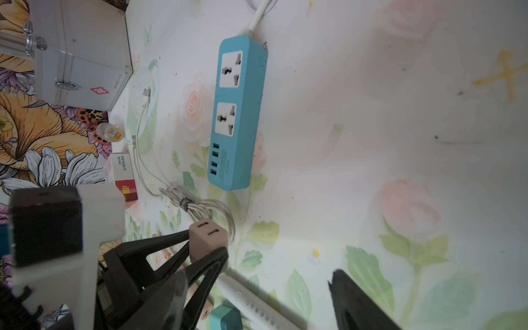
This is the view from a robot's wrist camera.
Along the gripper's pointing direction, how far is the fingertip plane from the blue power strip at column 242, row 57 (inches)? Roughly is fine.
6
how do i move the hand so it points straight at the blue power strip, left/right and up/down
Report lengths in inches. Roughly is fine. Positive means left and down.
(1, -4)
